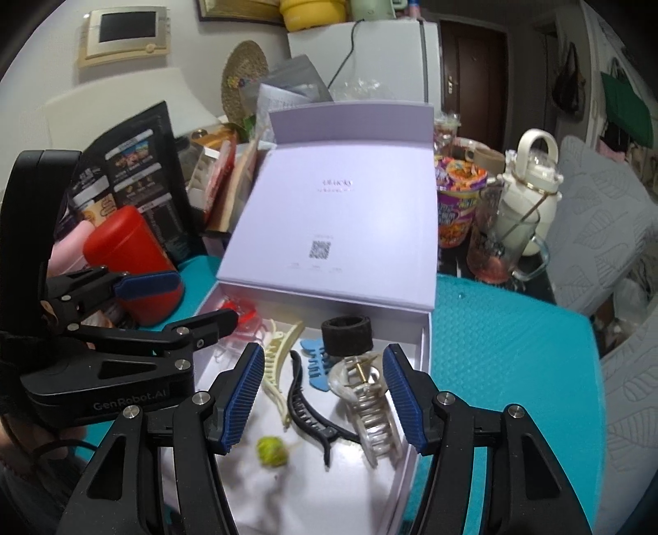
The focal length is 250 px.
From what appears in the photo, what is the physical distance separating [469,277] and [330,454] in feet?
0.901

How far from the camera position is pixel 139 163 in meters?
0.258

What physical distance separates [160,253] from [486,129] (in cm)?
384.3

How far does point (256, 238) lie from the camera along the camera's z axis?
26.7 centimetres

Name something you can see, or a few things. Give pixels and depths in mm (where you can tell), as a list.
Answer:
- glass mug [502,247]
- white kettle [531,185]: 242 mm
- teal mat [514,371]: 191 mm
- black clip [313,416]: 185 mm
- yellow-green lollipop [272,451]: 156 mm
- noodle cup [459,206]: 287 mm

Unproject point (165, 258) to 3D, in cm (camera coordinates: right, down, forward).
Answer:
(-21.8, -3.1, 30.2)

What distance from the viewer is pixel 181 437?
0.053 m

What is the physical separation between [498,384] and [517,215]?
212 mm

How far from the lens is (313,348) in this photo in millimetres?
239

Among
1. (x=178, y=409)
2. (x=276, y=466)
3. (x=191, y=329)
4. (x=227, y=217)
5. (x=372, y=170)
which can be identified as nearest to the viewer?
(x=178, y=409)

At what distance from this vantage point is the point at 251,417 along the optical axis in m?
0.205

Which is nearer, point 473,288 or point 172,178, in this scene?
point 473,288

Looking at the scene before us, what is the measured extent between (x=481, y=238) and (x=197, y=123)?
1.754ft

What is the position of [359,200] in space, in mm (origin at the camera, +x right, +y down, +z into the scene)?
(38, -84, 256)

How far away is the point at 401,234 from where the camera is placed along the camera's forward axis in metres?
0.229

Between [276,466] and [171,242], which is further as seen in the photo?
[171,242]

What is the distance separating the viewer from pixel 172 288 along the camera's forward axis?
0.184m

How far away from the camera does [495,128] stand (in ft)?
7.797
